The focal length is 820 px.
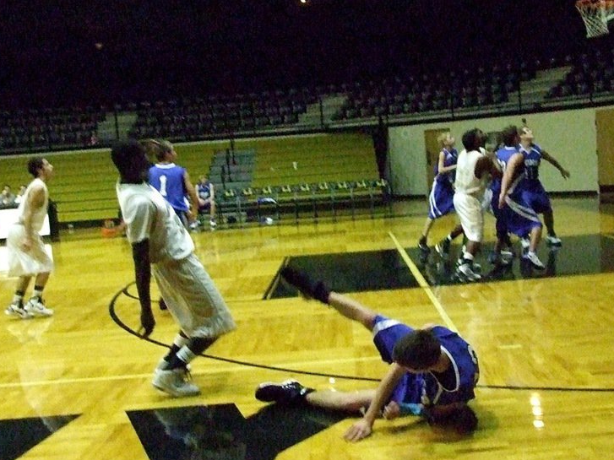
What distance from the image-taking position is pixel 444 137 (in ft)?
32.8

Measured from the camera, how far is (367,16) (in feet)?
73.3

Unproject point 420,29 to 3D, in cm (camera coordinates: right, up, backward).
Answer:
(319, 566, -2303)

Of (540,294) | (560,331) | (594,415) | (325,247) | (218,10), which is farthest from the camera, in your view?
(218,10)

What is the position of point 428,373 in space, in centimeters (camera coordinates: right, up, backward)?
(55, -65, -366)

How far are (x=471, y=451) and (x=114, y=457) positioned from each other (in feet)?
5.10

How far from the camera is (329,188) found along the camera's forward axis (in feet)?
59.7

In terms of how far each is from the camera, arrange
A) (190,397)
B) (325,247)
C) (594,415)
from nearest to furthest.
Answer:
1. (594,415)
2. (190,397)
3. (325,247)

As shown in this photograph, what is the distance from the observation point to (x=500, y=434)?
11.6 ft

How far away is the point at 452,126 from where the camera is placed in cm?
2155

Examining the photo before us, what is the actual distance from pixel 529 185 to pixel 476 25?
15.1m

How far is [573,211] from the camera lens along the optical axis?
1520cm

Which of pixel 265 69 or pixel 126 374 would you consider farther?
pixel 265 69

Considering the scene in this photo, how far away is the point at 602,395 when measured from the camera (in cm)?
396

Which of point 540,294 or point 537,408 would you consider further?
point 540,294

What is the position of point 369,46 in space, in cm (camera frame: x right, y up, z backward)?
(181, 531, -2370)

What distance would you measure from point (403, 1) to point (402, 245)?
1076 centimetres

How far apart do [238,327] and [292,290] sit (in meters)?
1.66

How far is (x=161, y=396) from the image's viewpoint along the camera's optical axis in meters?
4.66

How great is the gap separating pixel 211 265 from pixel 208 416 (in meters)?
6.46

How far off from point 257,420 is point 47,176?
3.74 m

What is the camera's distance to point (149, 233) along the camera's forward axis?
447cm
